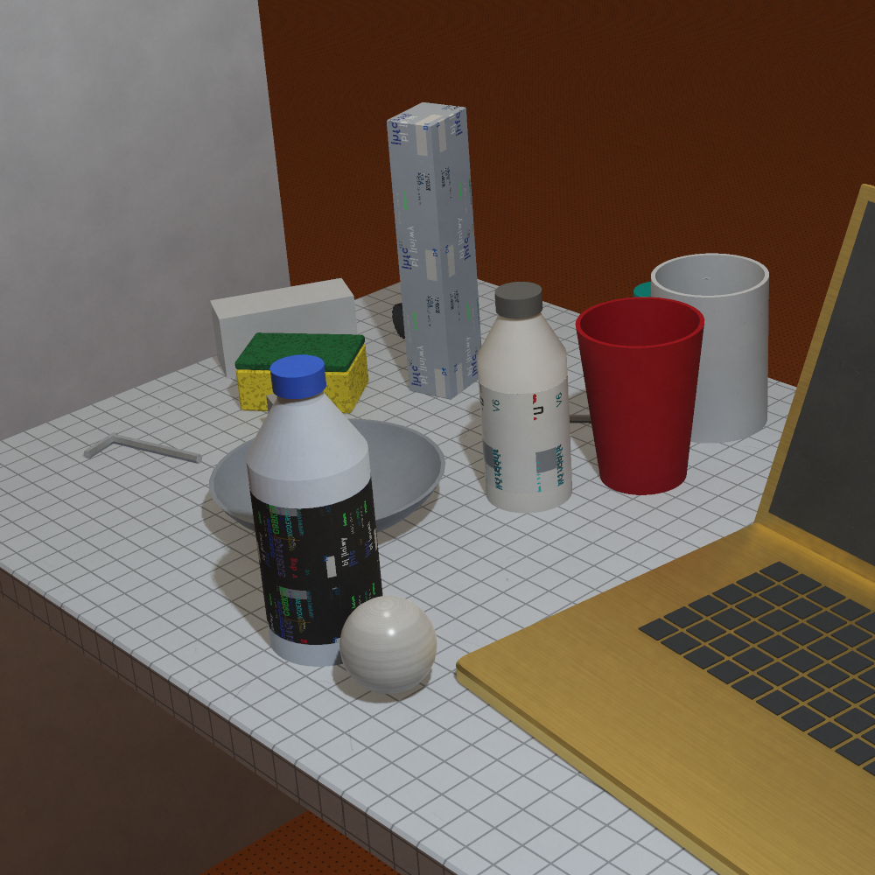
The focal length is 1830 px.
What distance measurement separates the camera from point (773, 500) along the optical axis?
3.720 ft

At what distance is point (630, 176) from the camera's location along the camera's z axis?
12.862 feet

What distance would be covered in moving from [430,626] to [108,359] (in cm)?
76.6

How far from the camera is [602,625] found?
3.448 ft

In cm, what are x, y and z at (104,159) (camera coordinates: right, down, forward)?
(-29.7, -24.7, 162.9)

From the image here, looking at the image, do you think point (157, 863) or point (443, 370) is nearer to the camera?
point (443, 370)

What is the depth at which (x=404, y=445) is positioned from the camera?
1.25 m

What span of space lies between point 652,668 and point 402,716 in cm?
14.0

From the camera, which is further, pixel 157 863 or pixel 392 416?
pixel 157 863

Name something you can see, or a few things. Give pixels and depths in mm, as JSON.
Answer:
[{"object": "block", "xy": [281, 316], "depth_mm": 1414}, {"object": "mug", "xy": [724, 339], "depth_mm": 1234}]

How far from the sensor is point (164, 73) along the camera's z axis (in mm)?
1644

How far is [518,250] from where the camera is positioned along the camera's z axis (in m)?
3.57

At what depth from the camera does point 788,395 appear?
4.358ft

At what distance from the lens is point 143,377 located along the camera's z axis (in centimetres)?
172.9

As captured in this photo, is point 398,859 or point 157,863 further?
point 157,863

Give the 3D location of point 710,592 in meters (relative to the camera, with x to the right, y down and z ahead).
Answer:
(0.161, 0.091, 1.074)

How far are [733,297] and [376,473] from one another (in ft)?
0.88
